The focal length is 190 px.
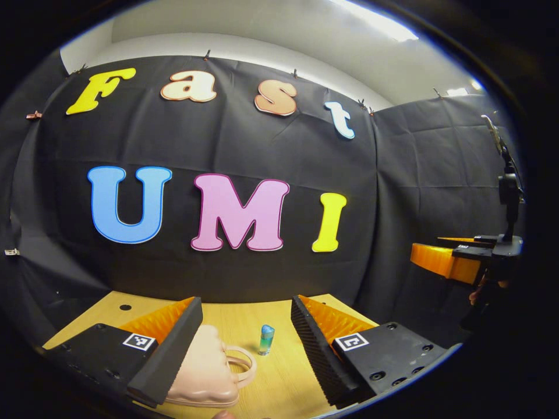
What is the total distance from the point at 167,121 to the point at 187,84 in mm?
286

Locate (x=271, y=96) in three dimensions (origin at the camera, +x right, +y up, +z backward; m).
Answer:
(-0.011, 0.653, -0.789)

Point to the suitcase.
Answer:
[205,369]

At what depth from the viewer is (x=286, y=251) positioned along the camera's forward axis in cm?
79.0

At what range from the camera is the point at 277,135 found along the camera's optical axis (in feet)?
2.564

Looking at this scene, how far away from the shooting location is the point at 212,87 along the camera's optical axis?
67.3 cm

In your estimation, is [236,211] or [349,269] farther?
[349,269]

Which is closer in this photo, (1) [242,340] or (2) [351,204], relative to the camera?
(1) [242,340]

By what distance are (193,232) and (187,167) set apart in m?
0.284

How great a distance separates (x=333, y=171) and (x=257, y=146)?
40.1 cm

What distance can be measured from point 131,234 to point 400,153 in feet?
4.888

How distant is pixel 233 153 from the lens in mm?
696

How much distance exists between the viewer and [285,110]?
0.803 meters

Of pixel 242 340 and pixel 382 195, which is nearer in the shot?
pixel 242 340

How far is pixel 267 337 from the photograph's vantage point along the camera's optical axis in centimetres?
38.4

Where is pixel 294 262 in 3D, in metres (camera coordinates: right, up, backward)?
(0.072, -0.269, -0.806)

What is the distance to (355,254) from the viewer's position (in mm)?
936

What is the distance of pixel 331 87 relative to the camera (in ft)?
3.644
